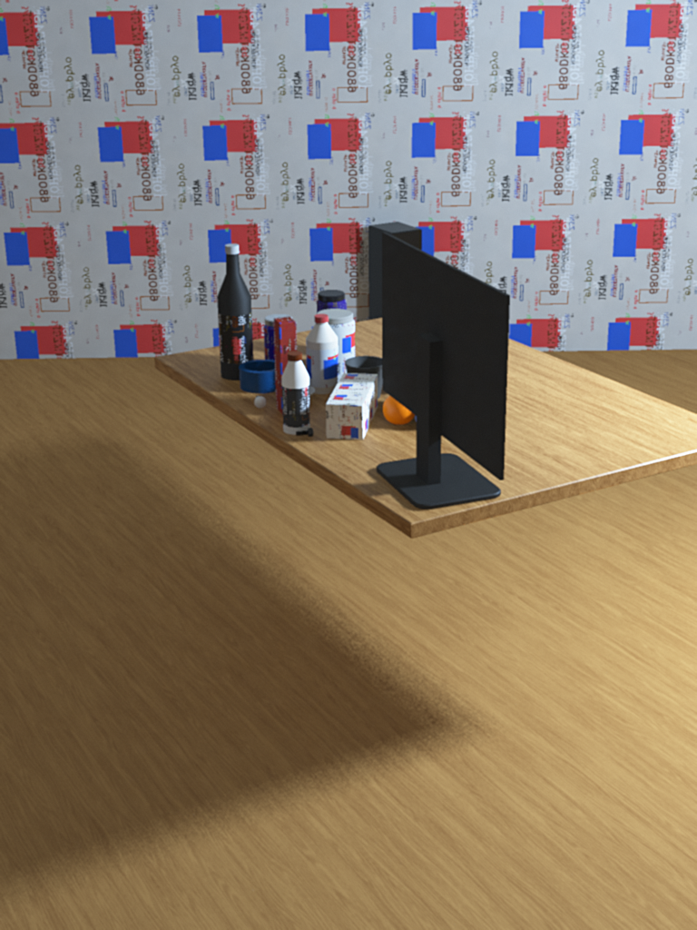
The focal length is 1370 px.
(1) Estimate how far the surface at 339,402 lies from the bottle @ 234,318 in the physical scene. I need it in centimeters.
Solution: 44 cm.
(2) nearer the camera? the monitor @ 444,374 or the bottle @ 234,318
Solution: The monitor.
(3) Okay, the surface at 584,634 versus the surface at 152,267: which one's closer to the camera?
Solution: The surface at 584,634.
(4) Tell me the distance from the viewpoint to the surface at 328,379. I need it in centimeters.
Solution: 298 cm.
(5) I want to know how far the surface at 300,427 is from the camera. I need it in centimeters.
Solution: 276 cm.
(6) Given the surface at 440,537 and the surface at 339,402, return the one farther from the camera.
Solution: The surface at 440,537.
